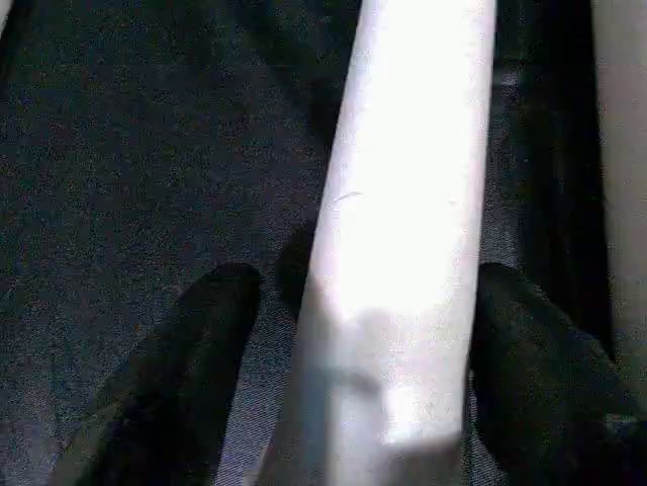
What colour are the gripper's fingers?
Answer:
Black
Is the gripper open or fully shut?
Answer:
Open, not fully shut
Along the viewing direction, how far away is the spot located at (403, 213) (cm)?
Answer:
Maybe 8.2 cm.
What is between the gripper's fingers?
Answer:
A long, smooth white bar-like object is between the fingers.
